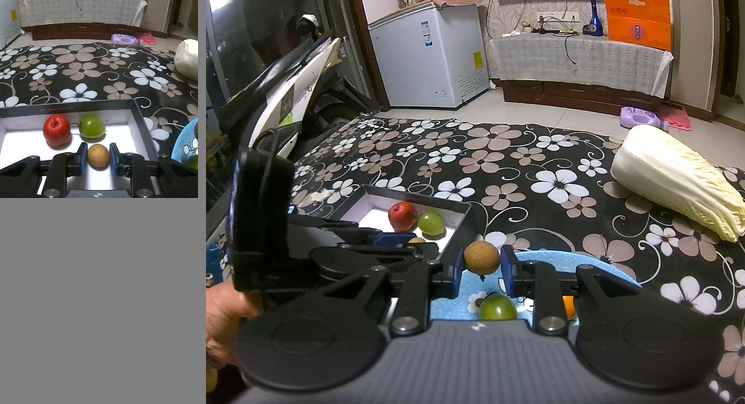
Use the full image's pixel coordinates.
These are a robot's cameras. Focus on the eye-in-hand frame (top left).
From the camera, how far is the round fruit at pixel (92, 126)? Roughly 17.7 centimetres from the viewpoint.
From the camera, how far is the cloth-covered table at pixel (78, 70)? Roughly 30.0 centimetres from the viewpoint.
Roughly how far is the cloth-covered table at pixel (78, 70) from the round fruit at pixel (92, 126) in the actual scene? It's about 15.9 centimetres.
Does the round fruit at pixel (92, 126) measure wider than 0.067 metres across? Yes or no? no
